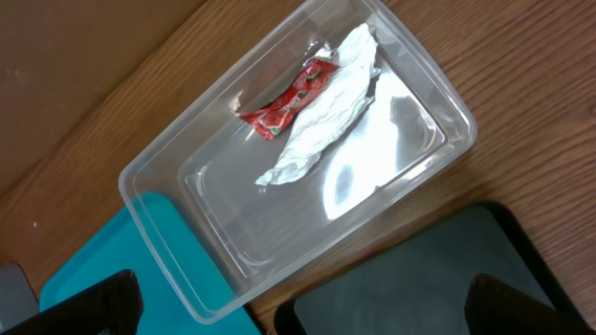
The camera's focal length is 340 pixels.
**How far from the surface at column 145, row 110 is the surface at column 199, row 174, in centimetres?**
Around 13.1 centimeters, point to point.

**How far from the surface at column 119, row 291 is the surface at column 1, row 105, in centimetres?**
Around 47.3 centimeters, point to point.

**How far from the surface at column 161, row 276 is the surface at column 293, row 245, in centimetres?**
Around 20.2 centimeters, point to point.

**Which would the camera see as farther away: the surface at column 293, row 245 or the surface at column 145, row 110?**
I think the surface at column 145, row 110.

